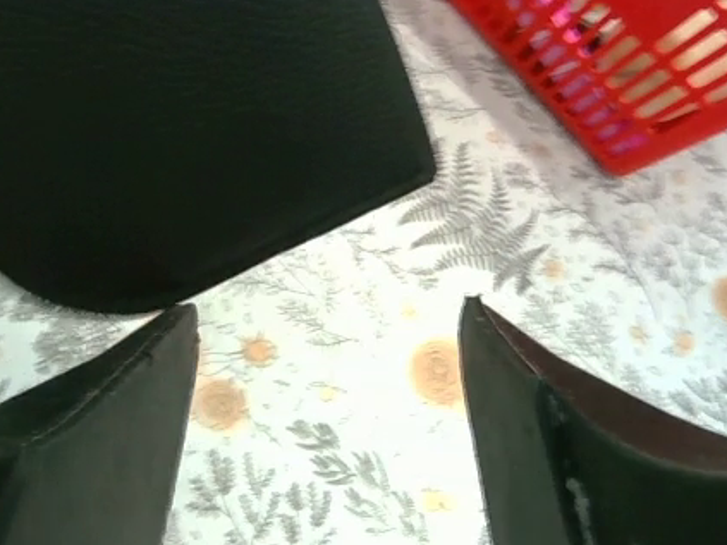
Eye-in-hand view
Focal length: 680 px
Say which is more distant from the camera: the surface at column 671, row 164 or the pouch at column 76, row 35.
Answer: the surface at column 671, row 164
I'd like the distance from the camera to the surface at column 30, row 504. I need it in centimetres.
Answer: 7.0 centimetres
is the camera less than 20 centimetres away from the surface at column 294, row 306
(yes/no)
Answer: no
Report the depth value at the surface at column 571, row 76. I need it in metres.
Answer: 0.490 metres
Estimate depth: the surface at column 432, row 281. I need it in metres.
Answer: 0.456 metres
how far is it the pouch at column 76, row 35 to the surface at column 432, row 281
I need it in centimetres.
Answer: 37.0 centimetres
